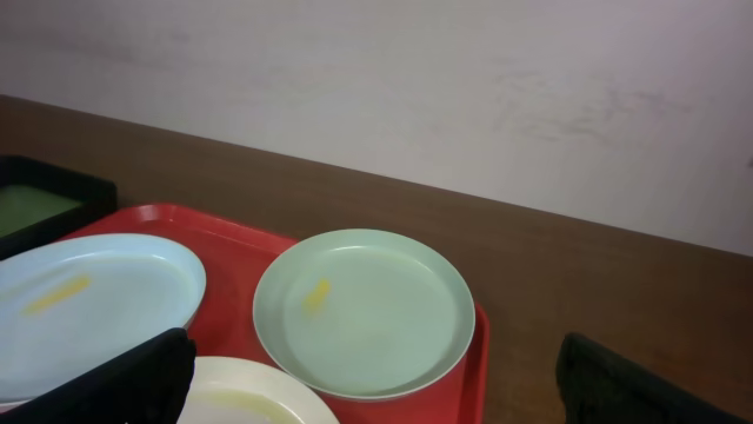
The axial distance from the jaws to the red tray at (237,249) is 28.5 cm.
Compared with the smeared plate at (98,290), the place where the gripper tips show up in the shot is lower.
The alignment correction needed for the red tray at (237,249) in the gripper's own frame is 14.9 cm to the left and 13.8 cm down.
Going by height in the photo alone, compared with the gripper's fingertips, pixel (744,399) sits lower.
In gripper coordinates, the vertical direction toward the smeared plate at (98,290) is down.
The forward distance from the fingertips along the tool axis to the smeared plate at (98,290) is 20.1 cm.
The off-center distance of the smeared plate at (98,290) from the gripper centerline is 24.4 cm to the left.
